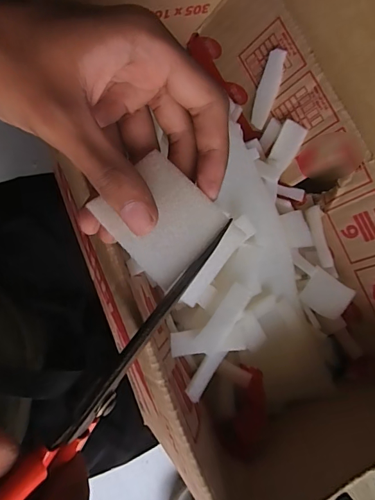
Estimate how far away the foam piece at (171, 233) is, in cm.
18.2
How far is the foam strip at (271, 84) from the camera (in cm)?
28.9
